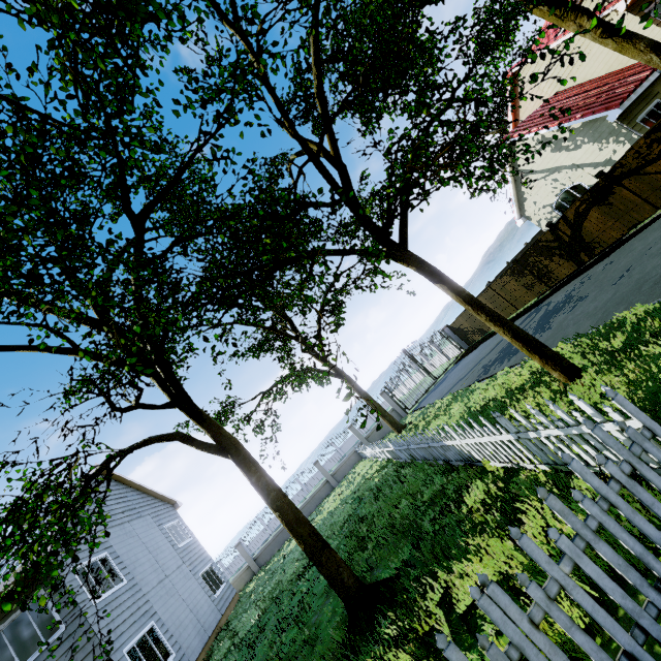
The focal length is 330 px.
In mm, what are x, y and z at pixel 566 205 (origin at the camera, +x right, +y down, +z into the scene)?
(12106, -6437, 16953)

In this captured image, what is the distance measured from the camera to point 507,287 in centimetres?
1895

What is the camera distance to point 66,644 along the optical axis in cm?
966

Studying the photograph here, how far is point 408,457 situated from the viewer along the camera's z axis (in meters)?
11.3

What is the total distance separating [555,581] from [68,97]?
7868 mm

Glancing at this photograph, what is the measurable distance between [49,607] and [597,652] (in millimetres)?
14280

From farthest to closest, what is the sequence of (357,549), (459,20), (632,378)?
(357,549)
(459,20)
(632,378)

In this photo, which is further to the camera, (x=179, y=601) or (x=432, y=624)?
(x=179, y=601)

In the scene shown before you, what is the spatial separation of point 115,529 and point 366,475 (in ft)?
36.1

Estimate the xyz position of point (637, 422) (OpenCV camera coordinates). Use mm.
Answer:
(2727, 820, 2934)

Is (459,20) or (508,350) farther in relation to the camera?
(508,350)

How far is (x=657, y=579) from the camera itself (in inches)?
95.0

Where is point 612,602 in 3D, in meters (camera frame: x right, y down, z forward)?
(2.33, 2.25, 2.73)

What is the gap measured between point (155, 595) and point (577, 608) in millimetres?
15953

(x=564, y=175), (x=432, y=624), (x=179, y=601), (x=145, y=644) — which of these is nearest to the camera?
(x=432, y=624)

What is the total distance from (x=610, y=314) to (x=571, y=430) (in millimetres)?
5948

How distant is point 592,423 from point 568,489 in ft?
5.06

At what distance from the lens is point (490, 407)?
349 inches

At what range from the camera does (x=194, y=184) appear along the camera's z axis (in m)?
12.3

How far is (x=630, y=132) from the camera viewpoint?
13.3m

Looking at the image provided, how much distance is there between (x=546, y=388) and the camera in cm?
692

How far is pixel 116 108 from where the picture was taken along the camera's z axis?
19.3 ft

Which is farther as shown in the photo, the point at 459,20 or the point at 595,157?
the point at 595,157
